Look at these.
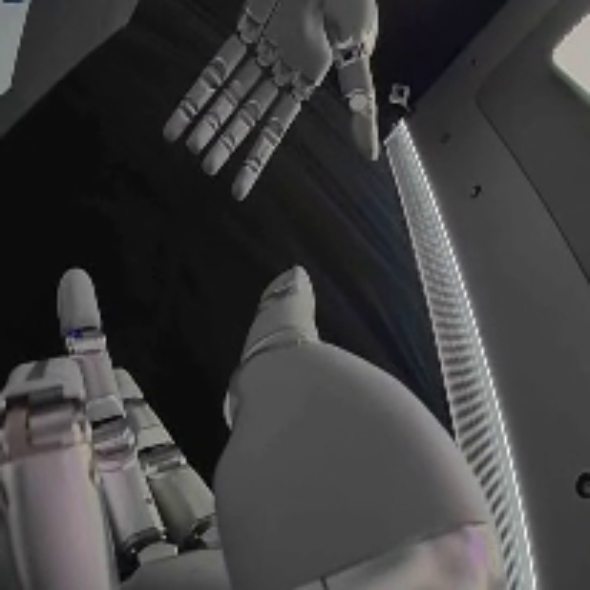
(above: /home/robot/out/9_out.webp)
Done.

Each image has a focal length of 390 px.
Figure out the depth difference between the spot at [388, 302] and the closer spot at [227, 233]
approx. 0.56 m
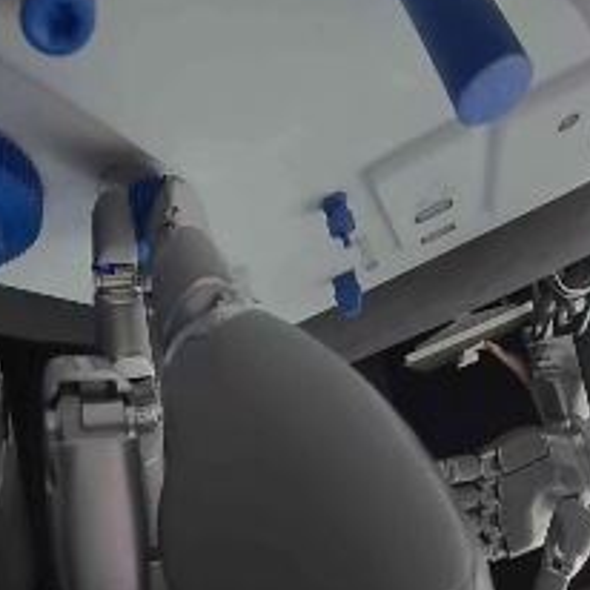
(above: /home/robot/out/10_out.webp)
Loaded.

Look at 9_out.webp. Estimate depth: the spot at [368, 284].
approx. 1.56 m
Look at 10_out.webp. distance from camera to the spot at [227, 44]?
approx. 0.10 m
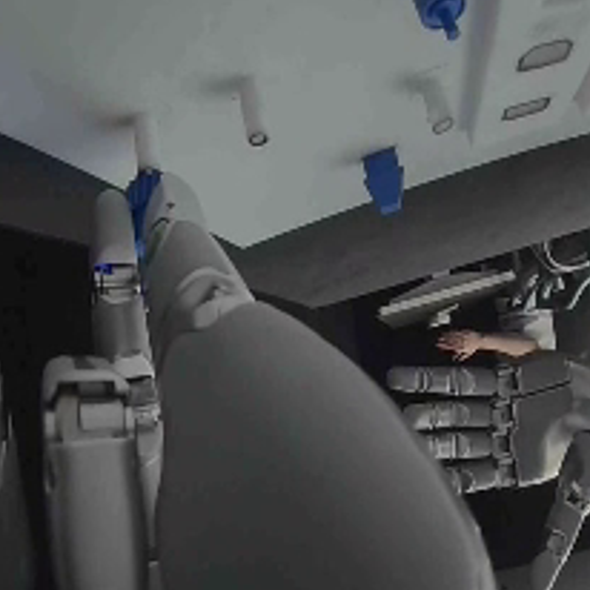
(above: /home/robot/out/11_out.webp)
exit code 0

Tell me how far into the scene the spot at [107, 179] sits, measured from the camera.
approx. 0.16 m
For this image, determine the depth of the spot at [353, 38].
approx. 0.12 m
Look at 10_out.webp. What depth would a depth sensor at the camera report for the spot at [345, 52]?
approx. 0.12 m
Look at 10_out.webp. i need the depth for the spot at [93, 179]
approx. 0.13 m
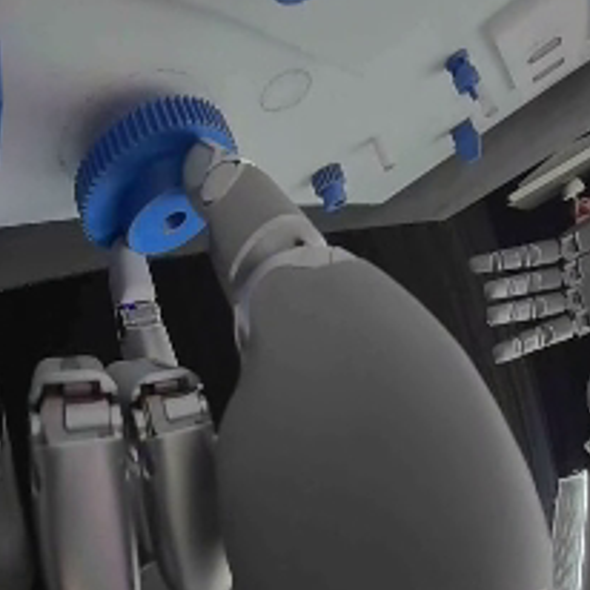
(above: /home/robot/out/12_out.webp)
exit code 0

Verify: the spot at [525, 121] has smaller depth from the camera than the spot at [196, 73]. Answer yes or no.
no
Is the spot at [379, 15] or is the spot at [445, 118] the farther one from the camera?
the spot at [445, 118]
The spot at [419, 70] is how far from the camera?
approx. 0.19 m
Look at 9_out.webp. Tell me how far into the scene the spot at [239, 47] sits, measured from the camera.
approx. 0.28 m
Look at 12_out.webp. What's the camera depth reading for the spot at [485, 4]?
approx. 0.15 m
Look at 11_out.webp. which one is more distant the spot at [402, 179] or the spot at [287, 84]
the spot at [402, 179]
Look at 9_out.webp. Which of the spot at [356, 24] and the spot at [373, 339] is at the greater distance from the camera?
the spot at [373, 339]
